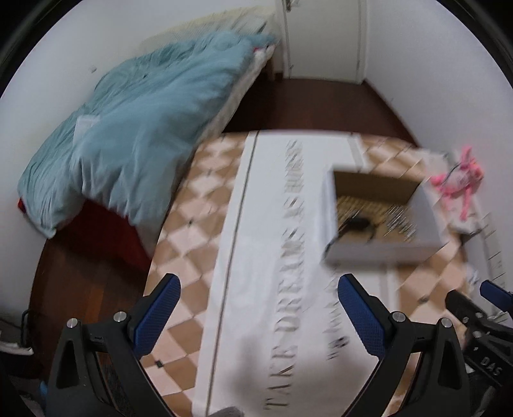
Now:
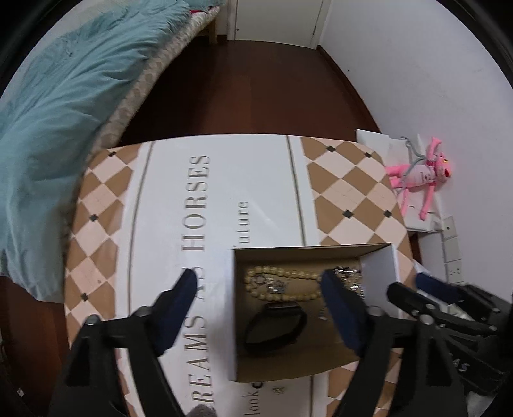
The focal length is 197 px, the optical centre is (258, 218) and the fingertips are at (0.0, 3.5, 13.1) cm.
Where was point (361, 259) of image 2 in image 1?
[408, 203]
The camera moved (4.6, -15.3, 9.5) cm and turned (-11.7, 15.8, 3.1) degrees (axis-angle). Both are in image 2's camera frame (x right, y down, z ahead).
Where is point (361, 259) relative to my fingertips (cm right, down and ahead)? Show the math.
Same point in image 1: (408, 203)
Lens distortion: too large to triangulate
Depth by eye ~ 23.1 cm
Right of the camera ~ 13.7 cm
Down from the camera ~ 5.4 cm
From the fingertips = (right, down, depth) - fingertips = (13.7, 5.4, 23.1) - (0.0, 3.5, 13.1) = (13.7, 1.9, 10.0) cm
Between the fingers? no
